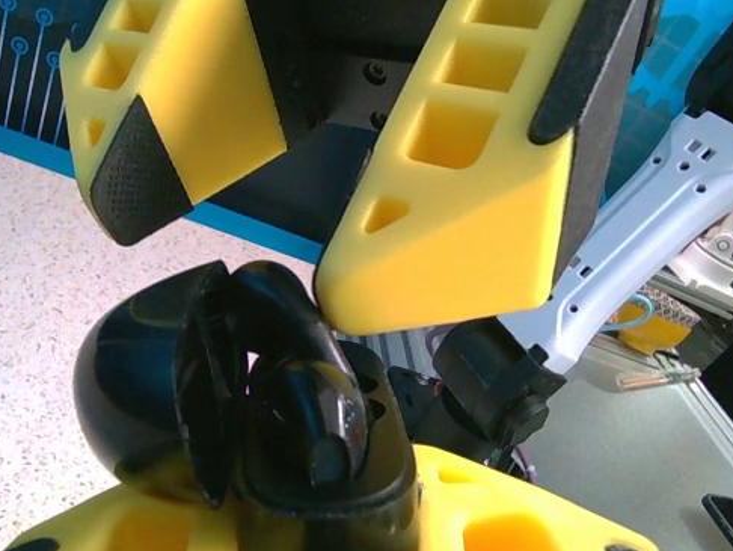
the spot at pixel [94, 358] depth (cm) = 6.1
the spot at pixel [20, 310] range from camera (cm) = 43.1
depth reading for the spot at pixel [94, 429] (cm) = 5.9
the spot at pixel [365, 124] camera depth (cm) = 16.3
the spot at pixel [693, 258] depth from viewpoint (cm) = 127.3
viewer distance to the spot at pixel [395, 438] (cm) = 6.8
